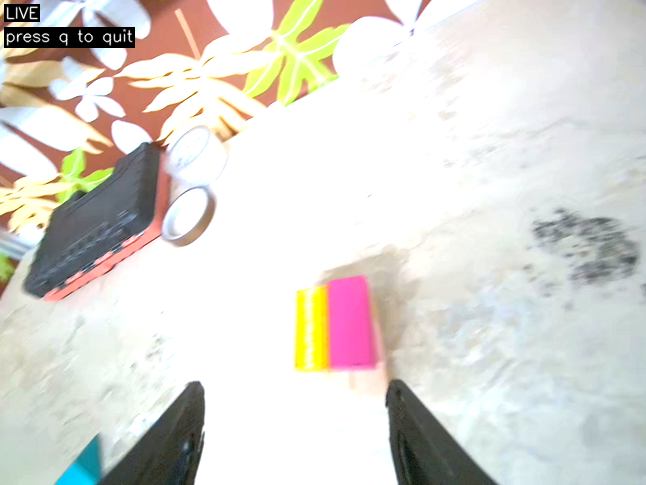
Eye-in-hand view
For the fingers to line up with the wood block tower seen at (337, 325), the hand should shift 34 mm to the right.
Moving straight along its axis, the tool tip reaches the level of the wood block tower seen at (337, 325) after 86 mm.
